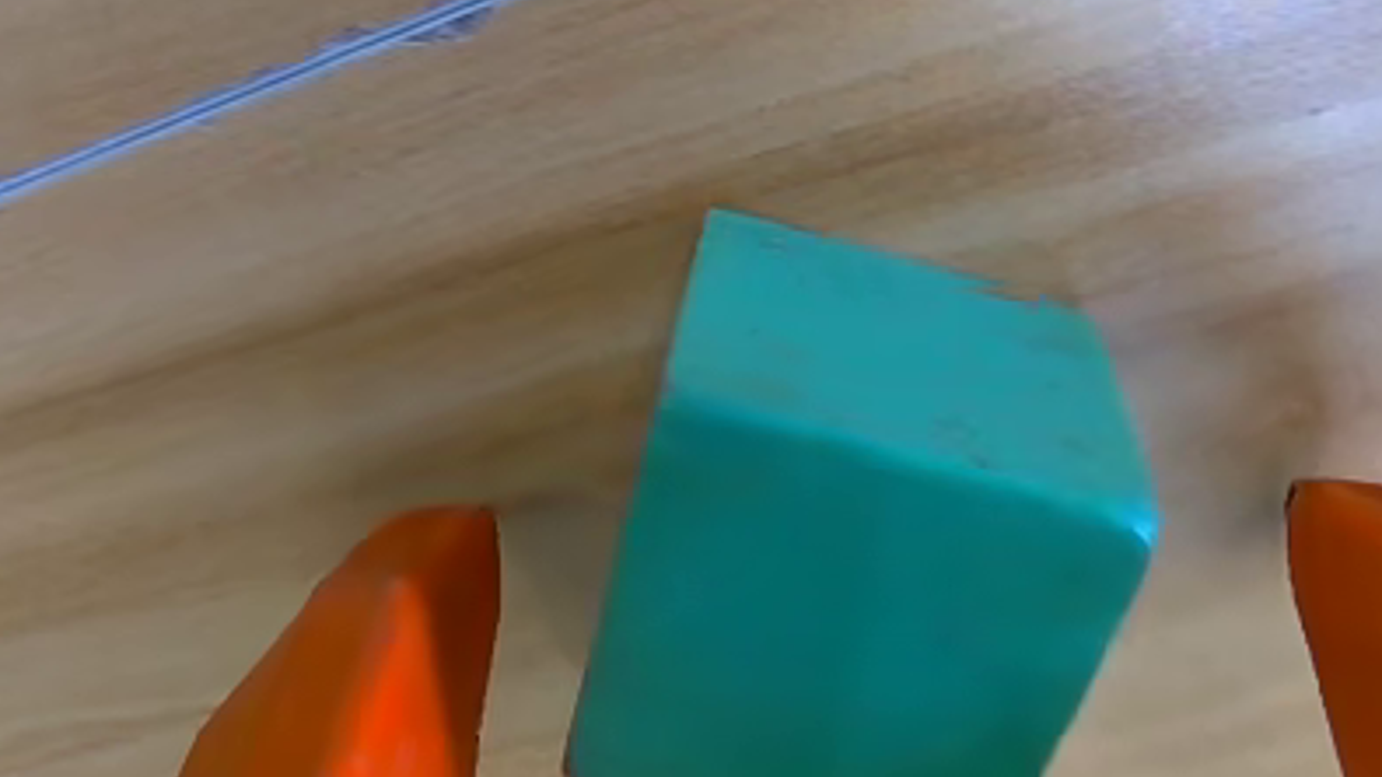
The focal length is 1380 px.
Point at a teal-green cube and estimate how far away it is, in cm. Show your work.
Location: (869, 533)
Opposite edges: (639, 494), (1119, 619)
Size in pixels = √((1119 − 639)² + (619 − 494)²) = 496 px
Physical size ≈ 3.9 cm
Distance = focal length × physical size / size in pixels = 1380 × 3.9 / 496 = 10.9 cm
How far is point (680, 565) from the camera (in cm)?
10.7
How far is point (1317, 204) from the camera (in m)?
0.13
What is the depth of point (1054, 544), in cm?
10.5
